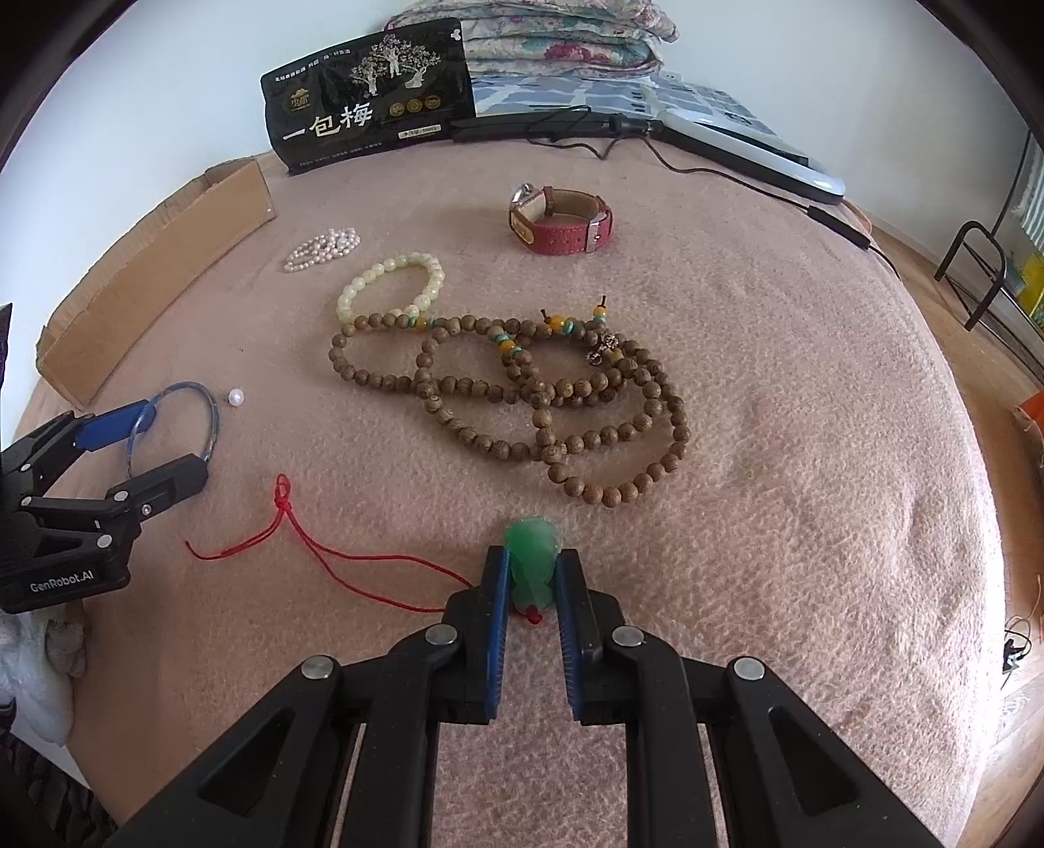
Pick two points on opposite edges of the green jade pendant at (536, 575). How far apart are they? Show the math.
Actual size: about 3.1 cm
Edges: (528, 518), (542, 619)
Size in pixels = sqrt((542 - 528)^2 + (619 - 518)^2) = 102 px
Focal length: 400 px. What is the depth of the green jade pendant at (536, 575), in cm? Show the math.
Depth = focal length * actual size / size in pixels = 400 * 3.1 / 102 = 12.2 cm
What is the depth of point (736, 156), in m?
0.28
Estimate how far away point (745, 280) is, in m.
0.19
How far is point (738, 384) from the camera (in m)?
0.15
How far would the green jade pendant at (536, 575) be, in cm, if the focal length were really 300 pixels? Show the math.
Depth = focal length * actual size / size in pixels = 300 * 3.1 / 102 = 9.1 cm
